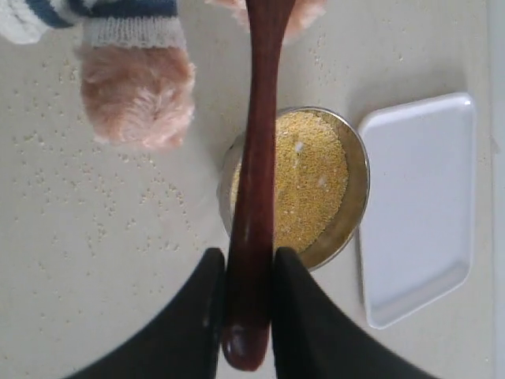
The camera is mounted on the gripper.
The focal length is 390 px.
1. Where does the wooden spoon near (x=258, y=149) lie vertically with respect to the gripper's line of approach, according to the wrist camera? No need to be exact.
Shift 4 cm up to line up.
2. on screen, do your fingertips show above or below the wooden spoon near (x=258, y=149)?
The fingertips appear below the wooden spoon near (x=258, y=149) in the picture.
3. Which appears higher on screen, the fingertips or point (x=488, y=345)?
In the image, the fingertips appear higher than point (x=488, y=345).
